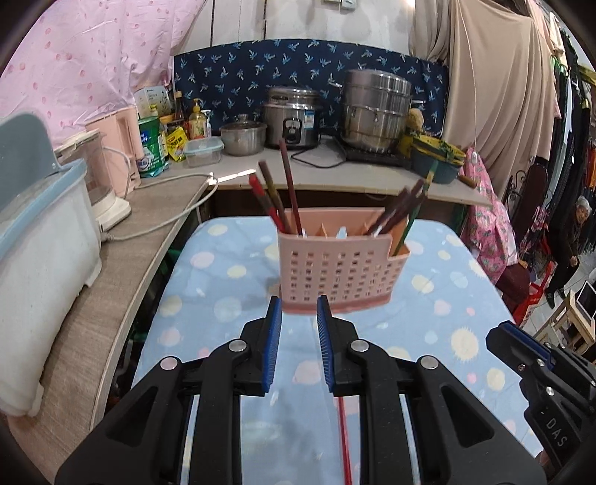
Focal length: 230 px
i need the depth for point 125,289
Give it in cm. Tell me briefly. From the lens, point 125,289 is about 27.0 cm away.
i need the depth for point 346,107
Give it in cm. Tell me briefly. From the lens, point 346,107 is about 75.8 cm away.
i need the depth for point 308,412
Give it in cm. Tell me briefly. From the lens, point 308,412 is about 22.1 cm away.
i need the depth for point 182,239
Give it in cm. Tell me briefly. From the lens, point 182,239 is about 52.9 cm away.
i need the depth for point 296,90
Give it in cm. Tell me briefly. From the lens, point 296,90 is about 73.3 cm away.
i need the depth for point 313,100
Give it in cm. Tell me briefly. From the lens, point 313,100 is about 78.8 cm away.
What's the range from the camera to point 233,102 in cm? Tell me briefly. The distance from the camera to point 233,102 is 98.4 cm.
From point 125,289, how far is point 346,107 in cm? Tell me briefly. The distance separating point 125,289 and point 346,107 is roughly 88.2 cm.
